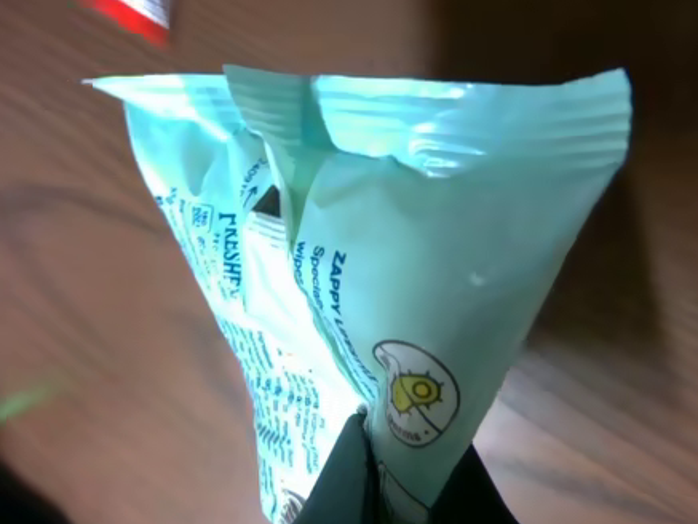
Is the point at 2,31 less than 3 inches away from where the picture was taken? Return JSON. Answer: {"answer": false}
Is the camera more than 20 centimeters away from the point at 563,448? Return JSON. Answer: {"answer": false}
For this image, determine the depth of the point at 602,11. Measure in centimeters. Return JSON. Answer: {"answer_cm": 12.4}
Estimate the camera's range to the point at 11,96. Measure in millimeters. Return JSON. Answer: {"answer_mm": 218}
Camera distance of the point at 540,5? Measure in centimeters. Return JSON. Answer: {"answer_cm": 13.0}
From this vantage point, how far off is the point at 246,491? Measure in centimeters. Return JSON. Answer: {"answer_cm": 22.8}
